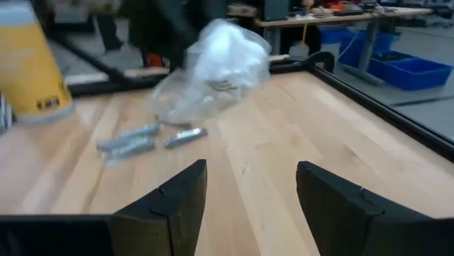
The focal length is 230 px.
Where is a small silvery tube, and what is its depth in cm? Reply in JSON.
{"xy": [186, 136], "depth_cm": 39.6}
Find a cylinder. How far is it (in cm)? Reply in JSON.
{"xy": [33, 89], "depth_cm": 44.5}
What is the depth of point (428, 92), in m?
2.428
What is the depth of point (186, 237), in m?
0.073
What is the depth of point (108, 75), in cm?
57.4
